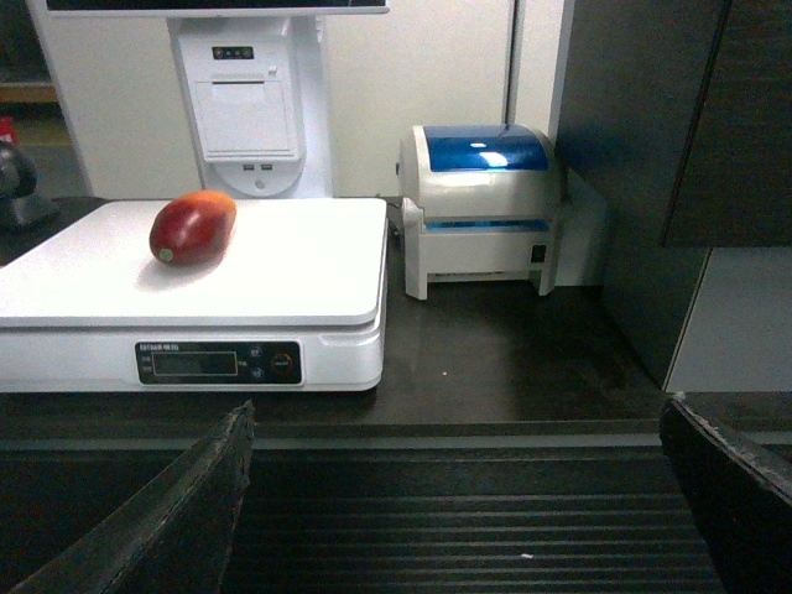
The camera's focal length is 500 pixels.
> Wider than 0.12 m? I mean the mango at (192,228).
No.
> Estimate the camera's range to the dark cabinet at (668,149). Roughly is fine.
Approx. 29 cm.
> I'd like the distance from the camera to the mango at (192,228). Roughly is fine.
Approx. 42 cm.
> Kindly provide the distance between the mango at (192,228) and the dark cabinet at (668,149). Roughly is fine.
Approx. 36 cm.
